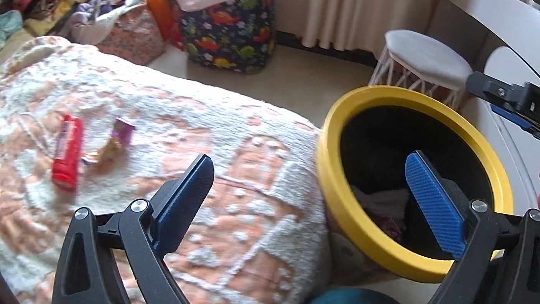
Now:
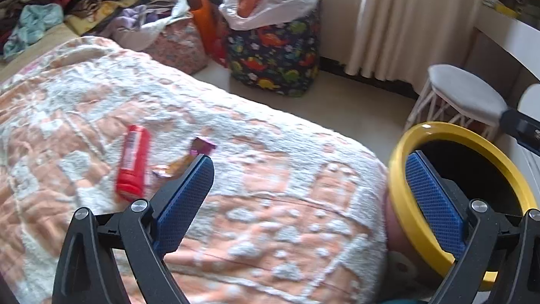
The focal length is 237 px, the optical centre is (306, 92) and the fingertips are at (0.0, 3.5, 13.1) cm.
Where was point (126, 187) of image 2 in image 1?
[59, 176]
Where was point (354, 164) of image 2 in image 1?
[284, 137]
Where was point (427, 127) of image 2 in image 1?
[368, 91]
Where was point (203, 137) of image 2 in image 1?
[129, 120]
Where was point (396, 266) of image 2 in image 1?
[341, 250]
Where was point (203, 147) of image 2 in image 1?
[123, 129]
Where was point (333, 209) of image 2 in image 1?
[255, 187]
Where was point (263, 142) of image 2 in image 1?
[186, 119]
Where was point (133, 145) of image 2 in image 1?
[66, 135]
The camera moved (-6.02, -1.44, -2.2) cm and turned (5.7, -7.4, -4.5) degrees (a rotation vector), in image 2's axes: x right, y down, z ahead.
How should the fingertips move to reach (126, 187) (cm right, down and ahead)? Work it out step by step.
In image 1: (59, 176)
Lens distortion: too large to triangulate
Estimated depth ≈ 16.9 cm
Right of the camera ≈ -17.8 cm
Down from the camera ≈ 9.3 cm
Offset = (right, down, depth) - fingertips = (-17.8, 9.3, 16.9) - (0.0, 3.5, 13.1) = (-17.8, 5.8, 3.8) cm
Between the fingers? no
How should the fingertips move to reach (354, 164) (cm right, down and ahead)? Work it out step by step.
In image 1: (284, 137)
Lens distortion: too large to triangulate
Estimated depth ≈ 29.7 cm
Right of the camera ≈ 6.4 cm
Down from the camera ≈ 9.5 cm
Offset = (right, down, depth) - fingertips = (6.4, 9.5, 29.7) - (0.0, 3.5, 13.1) = (6.4, 6.0, 16.6) cm
Between the fingers? no
